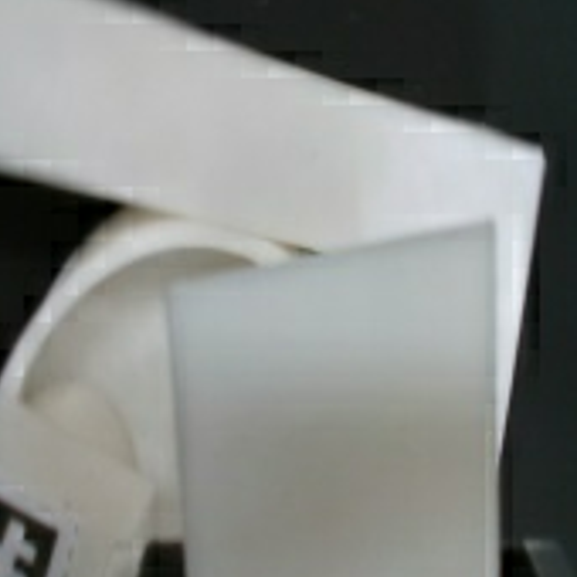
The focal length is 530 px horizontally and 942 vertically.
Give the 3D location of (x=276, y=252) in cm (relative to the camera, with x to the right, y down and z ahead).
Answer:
(-0.3, -0.4, 11.6)

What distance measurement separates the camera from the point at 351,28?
14.0cm

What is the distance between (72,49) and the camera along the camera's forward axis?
103mm

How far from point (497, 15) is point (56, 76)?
0.365ft

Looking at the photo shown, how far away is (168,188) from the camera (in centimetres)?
11.0

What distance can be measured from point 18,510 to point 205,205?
46 millimetres

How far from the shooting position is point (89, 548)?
0.323 ft

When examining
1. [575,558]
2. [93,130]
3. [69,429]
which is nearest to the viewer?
[93,130]

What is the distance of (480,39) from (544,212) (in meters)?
0.036

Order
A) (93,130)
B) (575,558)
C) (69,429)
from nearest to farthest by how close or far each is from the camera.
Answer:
(93,130), (69,429), (575,558)

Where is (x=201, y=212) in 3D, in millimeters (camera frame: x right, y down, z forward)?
(-18, -9, 112)

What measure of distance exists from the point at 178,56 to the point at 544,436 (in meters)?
0.132

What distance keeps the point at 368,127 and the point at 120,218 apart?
0.188ft

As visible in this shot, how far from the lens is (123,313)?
13.5 cm

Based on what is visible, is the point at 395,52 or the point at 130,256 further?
the point at 395,52

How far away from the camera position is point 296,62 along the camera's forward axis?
140 mm

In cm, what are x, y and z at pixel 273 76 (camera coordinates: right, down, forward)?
(-0.3, -2.4, 11.0)

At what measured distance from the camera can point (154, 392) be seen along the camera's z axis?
0.140 meters

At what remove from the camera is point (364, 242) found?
0.119 meters

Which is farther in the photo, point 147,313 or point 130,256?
point 147,313

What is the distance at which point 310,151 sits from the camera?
11.4cm
